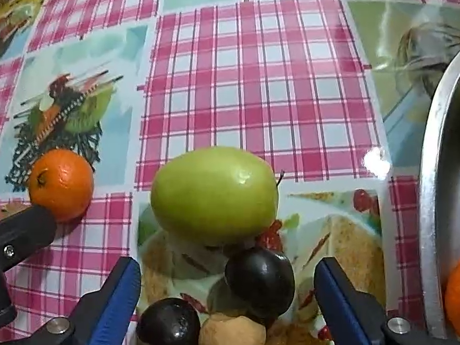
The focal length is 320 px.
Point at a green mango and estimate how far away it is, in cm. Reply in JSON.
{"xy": [213, 196], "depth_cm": 11.1}
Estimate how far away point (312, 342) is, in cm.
11.9
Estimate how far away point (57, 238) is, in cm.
15.8
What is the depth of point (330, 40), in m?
0.163
